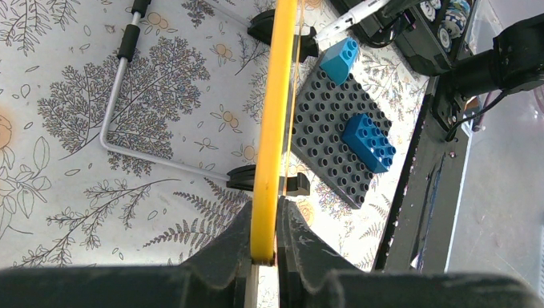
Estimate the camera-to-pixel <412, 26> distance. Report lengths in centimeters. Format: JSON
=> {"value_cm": 43.8}
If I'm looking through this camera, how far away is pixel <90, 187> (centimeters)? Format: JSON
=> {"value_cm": 22.7}
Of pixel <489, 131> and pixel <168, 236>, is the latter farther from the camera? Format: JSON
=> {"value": false}
